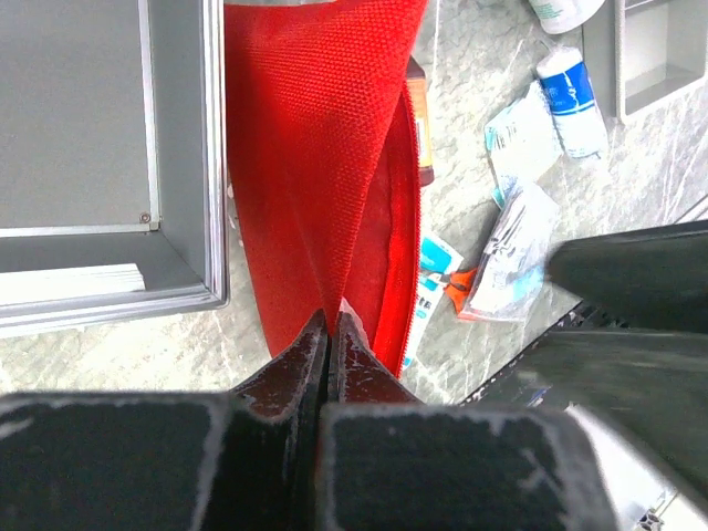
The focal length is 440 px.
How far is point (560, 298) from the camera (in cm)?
42.9
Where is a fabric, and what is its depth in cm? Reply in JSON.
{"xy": [323, 149], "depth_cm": 12.9}
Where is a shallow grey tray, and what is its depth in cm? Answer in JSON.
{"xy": [114, 174], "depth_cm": 20.7}
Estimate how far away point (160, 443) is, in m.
0.033
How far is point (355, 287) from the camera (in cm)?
18.1
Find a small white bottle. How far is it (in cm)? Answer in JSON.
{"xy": [566, 19], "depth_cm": 29.9}
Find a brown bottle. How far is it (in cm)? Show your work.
Position in the image: (414, 74)
Edge pixels: (413, 58), (429, 182)
Apparent size = sqrt((429 - 413)**2 + (182 - 58)**2) = 125 px
Actual size ~ 6.9 cm
Distance from the camera = focal length * actual size / apparent size = 440 * 6.9 / 125 = 24.3 cm
